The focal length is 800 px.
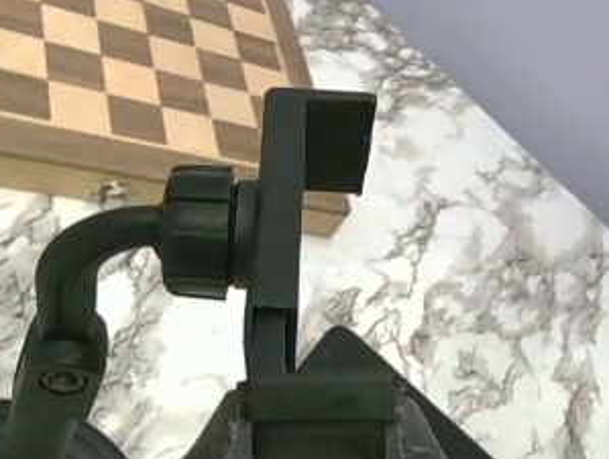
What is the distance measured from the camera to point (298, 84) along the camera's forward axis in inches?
21.39

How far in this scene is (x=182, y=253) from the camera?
15.5 centimetres

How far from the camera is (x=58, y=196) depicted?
0.418m

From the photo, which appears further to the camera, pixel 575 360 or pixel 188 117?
pixel 575 360

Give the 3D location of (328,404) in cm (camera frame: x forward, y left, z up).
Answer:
(13.1, -0.4, -2.9)

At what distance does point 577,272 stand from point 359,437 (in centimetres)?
53.7

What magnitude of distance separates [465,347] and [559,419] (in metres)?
0.080

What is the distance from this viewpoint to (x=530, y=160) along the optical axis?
2.310ft

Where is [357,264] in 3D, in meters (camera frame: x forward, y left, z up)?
(0.500, -0.034, -0.022)

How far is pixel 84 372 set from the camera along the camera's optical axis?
17.7 centimetres

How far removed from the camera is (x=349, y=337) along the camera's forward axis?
44.0 cm

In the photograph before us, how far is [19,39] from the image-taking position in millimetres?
439

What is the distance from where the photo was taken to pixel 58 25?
46.1 cm

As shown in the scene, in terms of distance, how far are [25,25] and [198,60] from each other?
102mm

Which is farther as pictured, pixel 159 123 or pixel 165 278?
pixel 159 123

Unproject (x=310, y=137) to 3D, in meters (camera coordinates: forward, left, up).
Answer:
(0.176, -0.002, 0.019)

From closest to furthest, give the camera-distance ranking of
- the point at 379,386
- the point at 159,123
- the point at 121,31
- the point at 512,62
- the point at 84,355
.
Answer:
the point at 379,386
the point at 84,355
the point at 159,123
the point at 121,31
the point at 512,62

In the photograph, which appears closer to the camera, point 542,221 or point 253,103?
point 253,103

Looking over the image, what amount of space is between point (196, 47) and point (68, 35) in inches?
3.22

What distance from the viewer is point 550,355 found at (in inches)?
21.25

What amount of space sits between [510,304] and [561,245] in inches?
4.53

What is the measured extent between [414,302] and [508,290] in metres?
0.096

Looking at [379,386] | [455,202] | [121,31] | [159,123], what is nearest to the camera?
[379,386]
